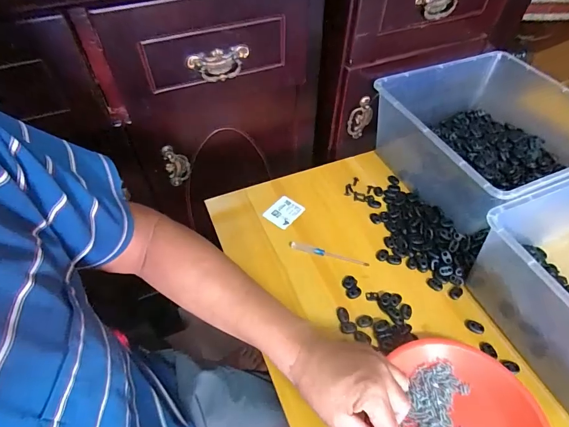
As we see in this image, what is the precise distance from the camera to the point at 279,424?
18.71 inches

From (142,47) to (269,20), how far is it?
177 mm

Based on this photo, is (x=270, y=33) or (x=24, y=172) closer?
(x=24, y=172)

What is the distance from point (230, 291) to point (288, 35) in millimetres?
378

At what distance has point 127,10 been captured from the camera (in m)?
0.417

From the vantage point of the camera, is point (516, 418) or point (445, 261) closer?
point (516, 418)

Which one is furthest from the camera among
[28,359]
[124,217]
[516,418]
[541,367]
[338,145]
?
[338,145]

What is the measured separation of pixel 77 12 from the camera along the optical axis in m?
0.405

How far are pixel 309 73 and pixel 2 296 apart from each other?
0.506 metres

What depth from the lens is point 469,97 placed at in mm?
702

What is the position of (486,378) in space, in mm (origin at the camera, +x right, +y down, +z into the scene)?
(240, 195, 418)

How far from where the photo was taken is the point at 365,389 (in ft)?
1.085

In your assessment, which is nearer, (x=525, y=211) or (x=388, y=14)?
(x=525, y=211)

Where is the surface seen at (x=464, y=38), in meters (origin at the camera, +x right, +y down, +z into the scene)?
(0.320, -0.310, 0.625)

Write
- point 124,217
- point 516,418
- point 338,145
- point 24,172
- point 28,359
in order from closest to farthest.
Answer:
point 28,359
point 24,172
point 124,217
point 516,418
point 338,145

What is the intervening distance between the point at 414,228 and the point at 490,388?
0.772 feet

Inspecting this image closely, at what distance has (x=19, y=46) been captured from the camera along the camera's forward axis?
404 millimetres

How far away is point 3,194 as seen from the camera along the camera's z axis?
0.228 metres

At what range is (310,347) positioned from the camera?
0.368m

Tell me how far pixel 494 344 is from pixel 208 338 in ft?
2.328

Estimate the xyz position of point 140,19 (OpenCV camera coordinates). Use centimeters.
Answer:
(-17.7, -23.7, 43.2)

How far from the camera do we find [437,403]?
0.410m

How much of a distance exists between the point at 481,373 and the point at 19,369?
457mm
